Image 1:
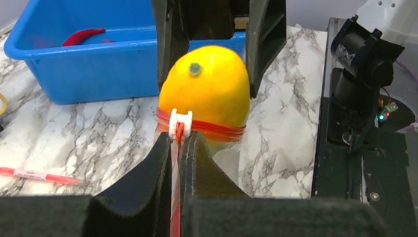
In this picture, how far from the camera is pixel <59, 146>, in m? Looks like 0.485m.
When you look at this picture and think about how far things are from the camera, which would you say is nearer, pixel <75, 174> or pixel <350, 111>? Looks like pixel <75, 174>.
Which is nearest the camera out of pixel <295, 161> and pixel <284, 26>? Pixel <284, 26> is nearer.
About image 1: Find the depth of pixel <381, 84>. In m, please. About 0.478m.
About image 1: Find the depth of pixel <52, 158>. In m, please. It's roughly 0.468m from the lens.
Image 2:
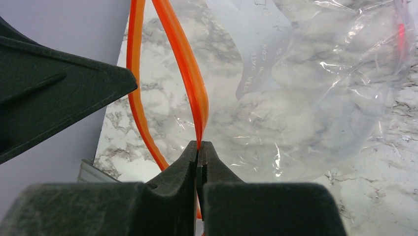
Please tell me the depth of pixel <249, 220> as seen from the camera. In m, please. Its depth is about 0.030m.
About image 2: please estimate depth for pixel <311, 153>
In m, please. It's roughly 0.285m from the lens.
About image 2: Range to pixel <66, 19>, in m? I'd estimate 0.470m.
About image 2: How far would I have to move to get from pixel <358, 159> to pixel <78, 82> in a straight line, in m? Around 0.297m.
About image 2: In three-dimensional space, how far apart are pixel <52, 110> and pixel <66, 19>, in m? roughly 0.485m
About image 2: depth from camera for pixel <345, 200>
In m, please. Depth: 0.259m.
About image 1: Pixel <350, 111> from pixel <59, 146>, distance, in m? That's roughly 0.465m.
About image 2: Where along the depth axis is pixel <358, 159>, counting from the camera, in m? Somewhere near 0.257m.
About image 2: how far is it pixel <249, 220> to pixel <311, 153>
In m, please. They're about 0.288m apart.
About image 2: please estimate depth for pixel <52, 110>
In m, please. About 0.108m from the camera.
